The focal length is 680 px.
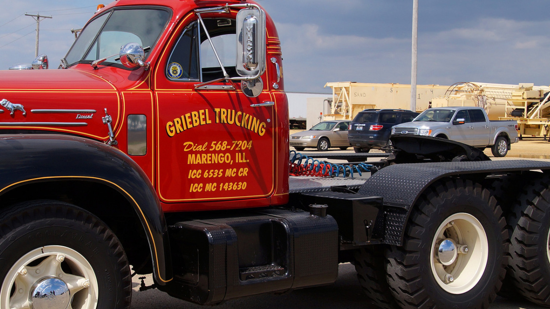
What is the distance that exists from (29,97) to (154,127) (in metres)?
0.82

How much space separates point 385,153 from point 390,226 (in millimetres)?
2341

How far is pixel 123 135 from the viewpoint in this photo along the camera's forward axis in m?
4.36

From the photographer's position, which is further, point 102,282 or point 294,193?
point 294,193

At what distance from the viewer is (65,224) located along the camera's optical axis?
3.76 m

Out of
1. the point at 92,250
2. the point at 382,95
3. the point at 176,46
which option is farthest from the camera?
the point at 382,95

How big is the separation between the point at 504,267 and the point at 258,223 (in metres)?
2.21

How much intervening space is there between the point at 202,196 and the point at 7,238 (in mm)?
1466

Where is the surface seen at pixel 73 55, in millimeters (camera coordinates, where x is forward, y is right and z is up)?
(5256, -1576, 774)

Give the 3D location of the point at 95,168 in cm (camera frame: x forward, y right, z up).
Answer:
(383, -103, -8)

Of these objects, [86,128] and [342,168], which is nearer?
[86,128]

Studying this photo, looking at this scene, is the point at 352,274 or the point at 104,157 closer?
the point at 104,157

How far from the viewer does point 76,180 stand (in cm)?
382

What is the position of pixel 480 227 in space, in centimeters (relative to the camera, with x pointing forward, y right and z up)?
(549, 161, -57)

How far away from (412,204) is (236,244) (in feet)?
4.68

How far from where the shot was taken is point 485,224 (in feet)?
18.0

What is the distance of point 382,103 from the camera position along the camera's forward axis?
39141 millimetres

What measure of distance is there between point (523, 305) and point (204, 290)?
3.20m

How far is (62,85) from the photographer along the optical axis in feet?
14.0

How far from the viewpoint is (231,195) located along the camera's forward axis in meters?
4.85

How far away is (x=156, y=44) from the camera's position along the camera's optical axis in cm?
469

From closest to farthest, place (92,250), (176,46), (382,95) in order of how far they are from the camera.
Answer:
(92,250) < (176,46) < (382,95)

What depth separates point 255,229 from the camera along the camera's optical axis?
4617 mm
